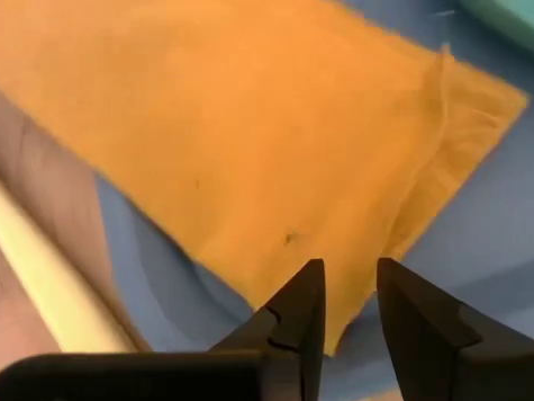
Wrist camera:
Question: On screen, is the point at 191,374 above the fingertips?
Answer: No

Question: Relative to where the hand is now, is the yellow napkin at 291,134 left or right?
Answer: Left

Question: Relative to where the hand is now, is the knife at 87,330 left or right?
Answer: Left

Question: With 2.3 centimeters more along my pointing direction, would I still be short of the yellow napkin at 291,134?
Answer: Yes

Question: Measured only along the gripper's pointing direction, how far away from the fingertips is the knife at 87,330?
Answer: Approximately 0.8 centimeters

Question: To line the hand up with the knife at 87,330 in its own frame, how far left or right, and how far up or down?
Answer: Left: 9.0 centimeters, then down: 2.9 centimeters

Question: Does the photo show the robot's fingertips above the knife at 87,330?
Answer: Yes

